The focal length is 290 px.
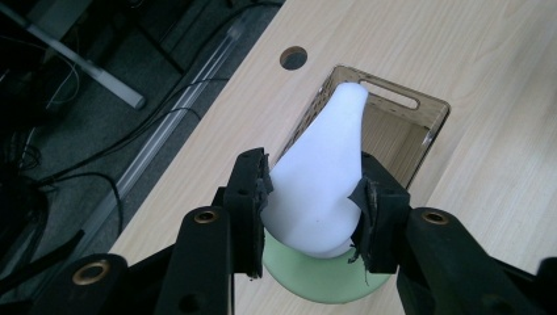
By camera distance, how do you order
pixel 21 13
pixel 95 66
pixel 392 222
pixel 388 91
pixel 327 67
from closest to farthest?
pixel 392 222
pixel 388 91
pixel 327 67
pixel 21 13
pixel 95 66

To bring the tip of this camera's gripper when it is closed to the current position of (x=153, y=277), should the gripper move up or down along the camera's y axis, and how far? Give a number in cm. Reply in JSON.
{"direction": "down", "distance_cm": 2.0}

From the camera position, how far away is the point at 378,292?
0.361 m

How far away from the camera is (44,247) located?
4.274ft

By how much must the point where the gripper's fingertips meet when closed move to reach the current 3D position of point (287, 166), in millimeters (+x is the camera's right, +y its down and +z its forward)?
(-6, -4, -9)

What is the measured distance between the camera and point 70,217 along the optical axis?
4.313ft

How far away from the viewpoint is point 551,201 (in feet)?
1.123

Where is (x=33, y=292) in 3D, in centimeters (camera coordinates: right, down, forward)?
(-107.2, 58.8, 124.0)

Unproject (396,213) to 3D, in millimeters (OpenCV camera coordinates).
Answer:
(32, 15, 78)

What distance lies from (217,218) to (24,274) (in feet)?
5.074

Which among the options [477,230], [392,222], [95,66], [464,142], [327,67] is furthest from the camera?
[95,66]

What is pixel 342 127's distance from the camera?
10.3 cm

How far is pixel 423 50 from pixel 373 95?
4.88 inches

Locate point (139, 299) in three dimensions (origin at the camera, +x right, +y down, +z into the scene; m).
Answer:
(-0.030, 0.031, 0.061)

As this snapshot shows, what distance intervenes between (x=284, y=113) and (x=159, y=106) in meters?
1.079

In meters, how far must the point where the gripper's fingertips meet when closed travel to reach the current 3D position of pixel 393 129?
0.345

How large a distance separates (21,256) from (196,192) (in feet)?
4.649

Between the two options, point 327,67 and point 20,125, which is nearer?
point 327,67

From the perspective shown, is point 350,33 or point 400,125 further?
point 350,33

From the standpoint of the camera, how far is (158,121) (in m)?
1.342

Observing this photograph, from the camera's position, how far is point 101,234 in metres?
1.242

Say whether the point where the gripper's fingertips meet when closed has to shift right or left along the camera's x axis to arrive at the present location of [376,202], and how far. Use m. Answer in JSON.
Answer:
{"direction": "right", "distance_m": 0.018}

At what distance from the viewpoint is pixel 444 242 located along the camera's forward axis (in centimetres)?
6.1

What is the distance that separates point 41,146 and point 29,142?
0.324 feet

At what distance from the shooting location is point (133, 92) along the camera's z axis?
137.4 cm

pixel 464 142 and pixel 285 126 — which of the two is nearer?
pixel 464 142

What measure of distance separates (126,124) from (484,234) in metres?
1.460
